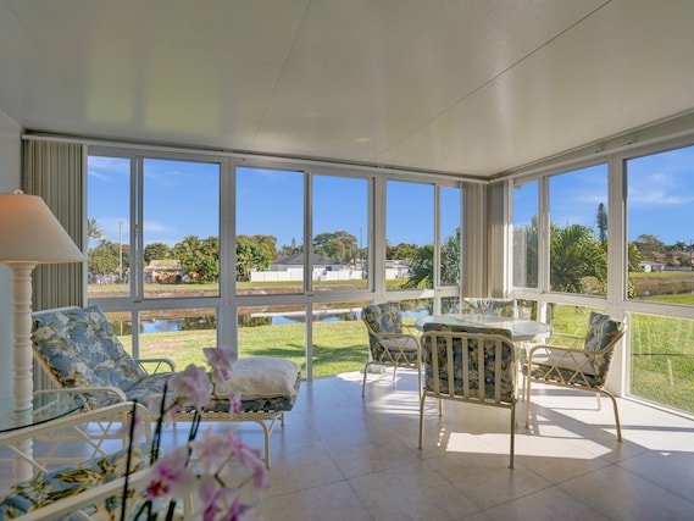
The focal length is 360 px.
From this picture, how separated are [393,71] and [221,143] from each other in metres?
2.01

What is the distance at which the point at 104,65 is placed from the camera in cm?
213

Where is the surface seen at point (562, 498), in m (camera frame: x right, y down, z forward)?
(1.21, 1.33, 2.03)

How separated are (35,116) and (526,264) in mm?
5119

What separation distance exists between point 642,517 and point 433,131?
2.92 metres

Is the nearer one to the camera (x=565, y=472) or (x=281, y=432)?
(x=565, y=472)

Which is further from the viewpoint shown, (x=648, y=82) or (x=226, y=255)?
(x=226, y=255)

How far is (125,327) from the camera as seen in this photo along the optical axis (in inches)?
139

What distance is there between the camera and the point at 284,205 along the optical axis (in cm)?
409

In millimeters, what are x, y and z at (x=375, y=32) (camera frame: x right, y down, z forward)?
(142, -1152, 1834)

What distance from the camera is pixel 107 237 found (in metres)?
3.47

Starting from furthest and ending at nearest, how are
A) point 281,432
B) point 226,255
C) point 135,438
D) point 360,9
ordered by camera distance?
point 226,255 > point 281,432 > point 360,9 > point 135,438

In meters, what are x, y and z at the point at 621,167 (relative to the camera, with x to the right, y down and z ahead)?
(2.62, -0.89, 3.45)

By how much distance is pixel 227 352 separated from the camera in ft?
2.45

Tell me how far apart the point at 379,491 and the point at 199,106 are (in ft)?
9.34

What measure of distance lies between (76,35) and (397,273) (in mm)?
3611

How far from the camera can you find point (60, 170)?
3.25m

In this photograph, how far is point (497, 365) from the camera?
240 cm

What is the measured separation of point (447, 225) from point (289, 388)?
320 cm

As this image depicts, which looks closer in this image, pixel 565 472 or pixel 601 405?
pixel 565 472

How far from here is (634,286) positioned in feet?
11.2

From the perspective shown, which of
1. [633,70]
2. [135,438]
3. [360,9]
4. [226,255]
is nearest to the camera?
[135,438]

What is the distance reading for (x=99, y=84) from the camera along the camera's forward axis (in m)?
2.35
